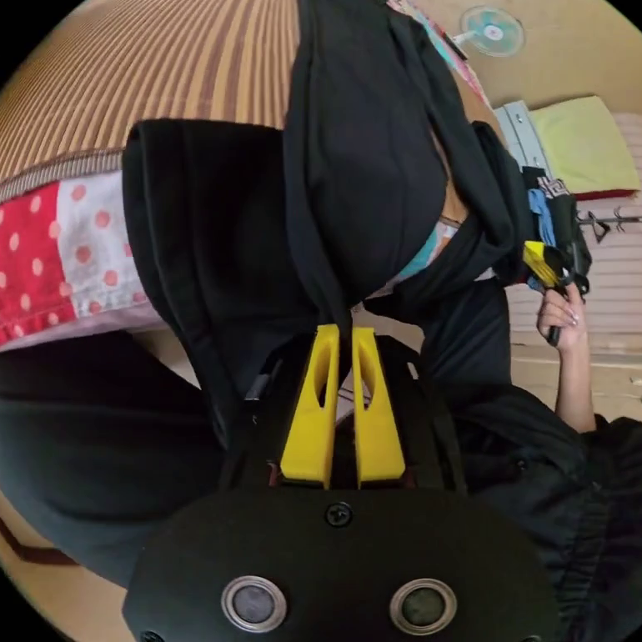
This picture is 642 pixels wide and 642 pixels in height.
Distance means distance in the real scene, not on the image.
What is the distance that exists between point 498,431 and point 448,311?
1.074 ft

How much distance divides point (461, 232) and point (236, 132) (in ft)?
1.083

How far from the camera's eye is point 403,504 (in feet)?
0.143

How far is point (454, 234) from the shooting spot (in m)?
0.300

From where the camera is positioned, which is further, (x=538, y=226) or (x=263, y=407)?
(x=538, y=226)

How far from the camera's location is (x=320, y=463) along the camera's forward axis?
0.061m

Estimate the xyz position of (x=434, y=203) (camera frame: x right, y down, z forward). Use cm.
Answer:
(10.9, -11.8, 19.9)

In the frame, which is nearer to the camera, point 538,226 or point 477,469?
point 477,469

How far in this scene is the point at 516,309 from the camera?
6.181ft

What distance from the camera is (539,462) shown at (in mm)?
150

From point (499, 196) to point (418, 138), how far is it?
0.213m

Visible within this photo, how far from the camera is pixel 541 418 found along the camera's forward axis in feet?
0.677

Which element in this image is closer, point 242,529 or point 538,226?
point 242,529

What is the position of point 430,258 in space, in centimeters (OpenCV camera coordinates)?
(14.5, -8.5, 28.6)

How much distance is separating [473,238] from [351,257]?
0.922 ft

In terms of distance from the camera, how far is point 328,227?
0.539 ft

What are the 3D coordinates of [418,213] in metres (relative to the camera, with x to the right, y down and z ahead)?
(0.088, -0.101, 0.193)

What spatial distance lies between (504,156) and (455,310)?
1.267 feet

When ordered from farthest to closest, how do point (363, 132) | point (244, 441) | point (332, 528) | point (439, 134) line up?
point (439, 134), point (363, 132), point (244, 441), point (332, 528)

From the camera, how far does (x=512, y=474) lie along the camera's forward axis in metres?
0.153

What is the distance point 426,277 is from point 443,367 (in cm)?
21.2

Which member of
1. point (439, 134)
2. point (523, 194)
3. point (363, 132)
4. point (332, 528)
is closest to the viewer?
point (332, 528)

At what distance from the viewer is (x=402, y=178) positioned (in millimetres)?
177
